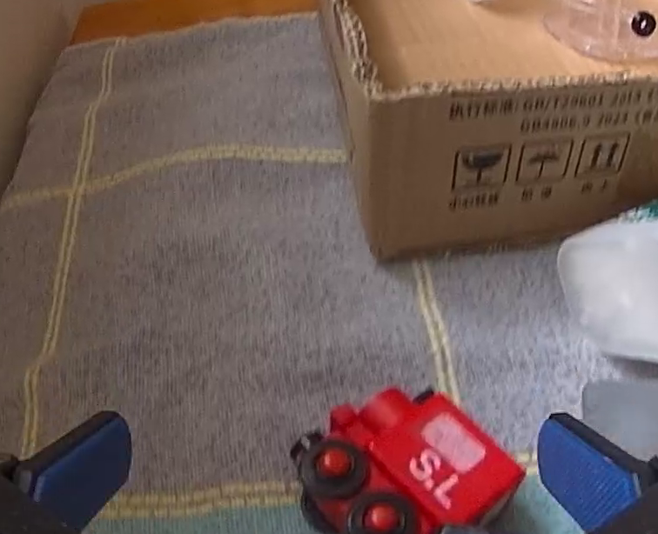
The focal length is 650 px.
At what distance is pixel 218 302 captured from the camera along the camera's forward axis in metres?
0.24

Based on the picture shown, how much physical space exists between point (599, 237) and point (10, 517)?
7.20 inches

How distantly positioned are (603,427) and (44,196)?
0.25 m

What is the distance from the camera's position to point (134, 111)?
0.32m

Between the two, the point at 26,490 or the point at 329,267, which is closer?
the point at 26,490

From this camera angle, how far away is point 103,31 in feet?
1.30

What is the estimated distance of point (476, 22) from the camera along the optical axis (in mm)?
347

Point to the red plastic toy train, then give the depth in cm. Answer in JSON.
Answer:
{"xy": [412, 478], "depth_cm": 16.5}

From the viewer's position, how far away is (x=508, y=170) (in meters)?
0.22

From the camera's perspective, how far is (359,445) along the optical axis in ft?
0.58

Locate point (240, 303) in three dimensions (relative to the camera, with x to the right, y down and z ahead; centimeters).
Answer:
(-3.2, 1.4, 23.7)

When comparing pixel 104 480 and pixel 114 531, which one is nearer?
pixel 104 480

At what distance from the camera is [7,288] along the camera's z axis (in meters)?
0.25

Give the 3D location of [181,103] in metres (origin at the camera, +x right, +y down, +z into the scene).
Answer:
(-0.076, -0.084, 0.321)

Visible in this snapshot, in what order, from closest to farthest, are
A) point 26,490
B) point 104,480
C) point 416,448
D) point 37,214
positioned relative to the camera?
point 26,490
point 104,480
point 416,448
point 37,214

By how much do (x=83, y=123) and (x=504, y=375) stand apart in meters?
0.24

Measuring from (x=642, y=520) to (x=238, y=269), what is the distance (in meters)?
0.19

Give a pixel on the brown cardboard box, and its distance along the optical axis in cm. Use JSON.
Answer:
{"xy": [603, 135], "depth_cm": 21.2}

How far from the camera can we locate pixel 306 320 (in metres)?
0.23
